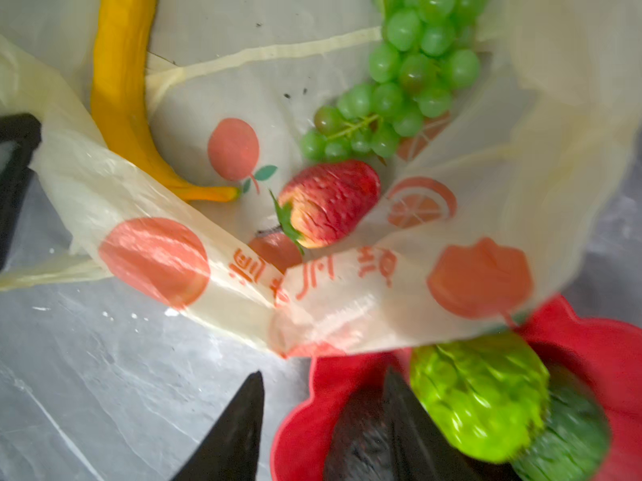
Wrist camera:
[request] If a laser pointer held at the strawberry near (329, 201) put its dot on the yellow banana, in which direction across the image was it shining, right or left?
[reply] Left
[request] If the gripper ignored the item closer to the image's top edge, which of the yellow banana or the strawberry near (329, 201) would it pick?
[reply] The strawberry
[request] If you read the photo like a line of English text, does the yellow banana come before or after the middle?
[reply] Before
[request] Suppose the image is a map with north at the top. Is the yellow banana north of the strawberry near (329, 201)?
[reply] Yes
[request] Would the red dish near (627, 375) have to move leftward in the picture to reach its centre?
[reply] Yes
